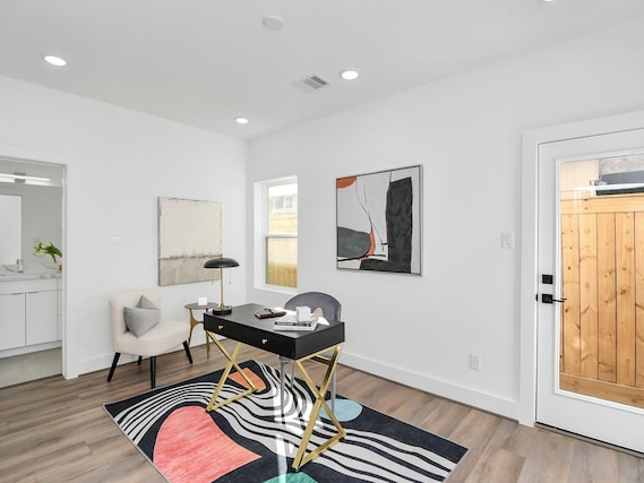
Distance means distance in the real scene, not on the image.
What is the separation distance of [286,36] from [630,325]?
9.91 ft

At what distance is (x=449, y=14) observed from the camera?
7.20 feet

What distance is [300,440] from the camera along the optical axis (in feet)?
7.84

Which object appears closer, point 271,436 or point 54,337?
point 271,436

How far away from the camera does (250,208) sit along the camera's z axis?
4.98 m

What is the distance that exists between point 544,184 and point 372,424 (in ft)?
7.14

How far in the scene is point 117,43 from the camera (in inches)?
99.2

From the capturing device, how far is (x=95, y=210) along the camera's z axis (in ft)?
11.9

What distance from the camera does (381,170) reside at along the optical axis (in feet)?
11.5

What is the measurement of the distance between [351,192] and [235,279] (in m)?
2.24

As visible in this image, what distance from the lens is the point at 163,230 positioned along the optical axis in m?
4.12

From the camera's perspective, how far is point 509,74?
8.89 feet

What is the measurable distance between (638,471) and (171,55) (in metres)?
4.18

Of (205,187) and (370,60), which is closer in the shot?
(370,60)

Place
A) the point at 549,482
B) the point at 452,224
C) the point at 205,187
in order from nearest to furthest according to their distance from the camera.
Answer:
the point at 549,482 < the point at 452,224 < the point at 205,187

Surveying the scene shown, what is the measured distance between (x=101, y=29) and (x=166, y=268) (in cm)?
254

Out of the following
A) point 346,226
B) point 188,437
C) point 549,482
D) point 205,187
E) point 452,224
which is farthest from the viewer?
point 205,187

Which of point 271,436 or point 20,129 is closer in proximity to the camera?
point 271,436

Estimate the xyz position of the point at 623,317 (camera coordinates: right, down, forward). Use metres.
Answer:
(2.00, 0.50, 2.31)

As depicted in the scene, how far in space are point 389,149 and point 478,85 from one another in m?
0.92

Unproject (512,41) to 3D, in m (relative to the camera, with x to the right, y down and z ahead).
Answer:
(1.36, -1.43, 2.49)

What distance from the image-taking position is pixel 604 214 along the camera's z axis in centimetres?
236

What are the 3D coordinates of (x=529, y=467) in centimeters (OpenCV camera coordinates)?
(125, 137, 211)
